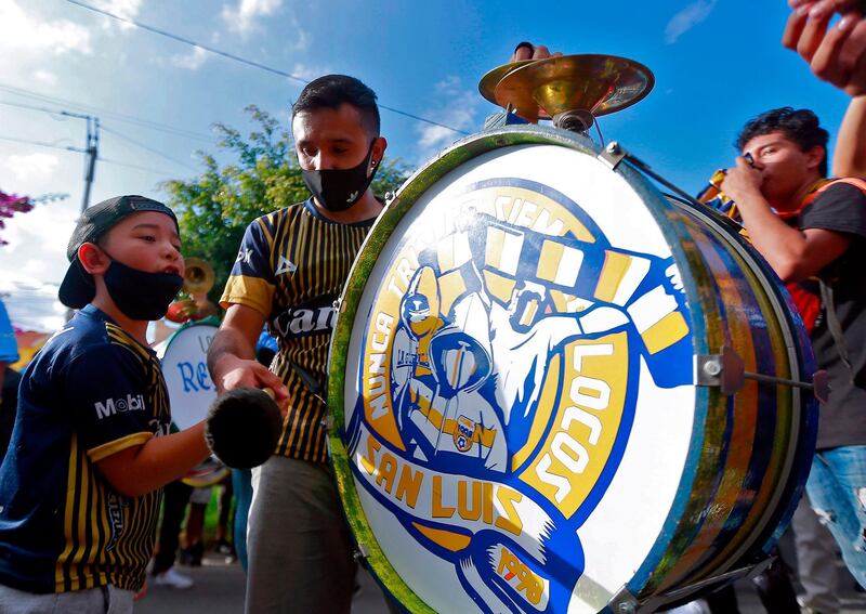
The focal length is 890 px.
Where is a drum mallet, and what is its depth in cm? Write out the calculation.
Pixel: (244, 427)
Opposite edges: (227, 466), (259, 389)
Apparent span = √((259 - 227)² + (466 - 389)²) = 83 px
Actual span ≈ 8.7 cm
Distance = focal length × actual span / apparent span = 890 × 8.7 / 83 = 93.3 cm
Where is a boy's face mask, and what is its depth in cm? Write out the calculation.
Pixel: (141, 290)
Opposite edges: (103, 279), (173, 298)
Apparent span = √((173 - 103)² + (298 - 279)²) = 73 px
Actual span ≈ 10.3 cm
Distance = focal length × actual span / apparent span = 890 × 10.3 / 73 = 125.6 cm
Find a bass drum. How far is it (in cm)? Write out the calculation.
Pixel: (192, 390)
Opposite edges: (183, 327), (205, 485)
Apparent span = √((205 - 183)² + (485 - 327)²) = 160 px
Actual span ≈ 59.2 cm
Distance = focal length × actual span / apparent span = 890 × 59.2 / 160 = 329.3 cm
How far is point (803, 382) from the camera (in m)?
0.908
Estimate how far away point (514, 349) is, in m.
0.938
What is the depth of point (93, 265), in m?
1.272
